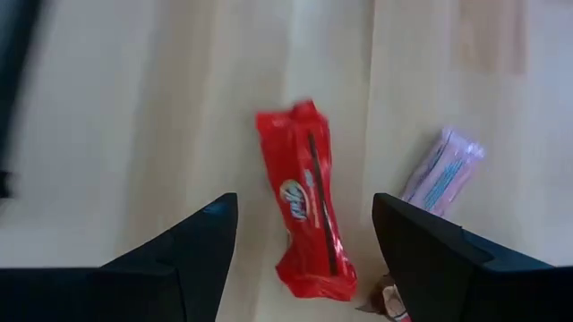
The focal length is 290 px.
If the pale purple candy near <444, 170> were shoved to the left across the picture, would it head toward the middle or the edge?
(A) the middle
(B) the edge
A
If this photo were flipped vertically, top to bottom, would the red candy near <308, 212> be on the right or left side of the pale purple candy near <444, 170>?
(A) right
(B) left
B
